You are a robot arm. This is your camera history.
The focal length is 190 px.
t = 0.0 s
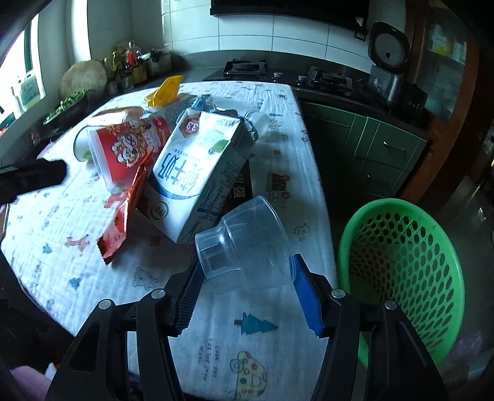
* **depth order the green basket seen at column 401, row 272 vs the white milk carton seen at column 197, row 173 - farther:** green basket
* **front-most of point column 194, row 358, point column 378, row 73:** point column 194, row 358
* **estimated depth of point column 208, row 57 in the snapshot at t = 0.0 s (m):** 0.903
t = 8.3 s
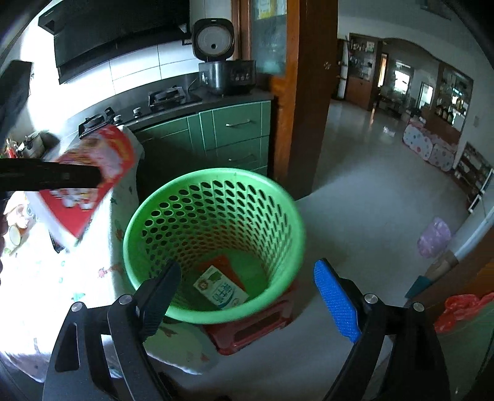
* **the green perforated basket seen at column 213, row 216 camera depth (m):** 0.419
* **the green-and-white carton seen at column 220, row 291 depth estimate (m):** 0.381
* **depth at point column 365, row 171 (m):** 1.686
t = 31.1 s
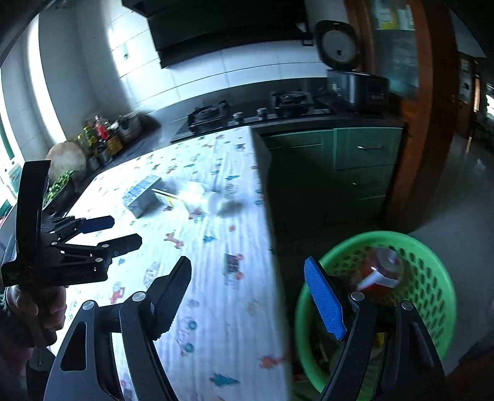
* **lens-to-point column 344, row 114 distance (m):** 0.669
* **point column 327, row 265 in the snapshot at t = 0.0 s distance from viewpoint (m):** 0.159
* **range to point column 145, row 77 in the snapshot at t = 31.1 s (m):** 0.885
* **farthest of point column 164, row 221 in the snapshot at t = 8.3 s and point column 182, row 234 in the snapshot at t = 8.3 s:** point column 182, row 234 in the snapshot at t = 8.3 s
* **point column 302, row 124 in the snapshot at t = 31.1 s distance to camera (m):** 0.668
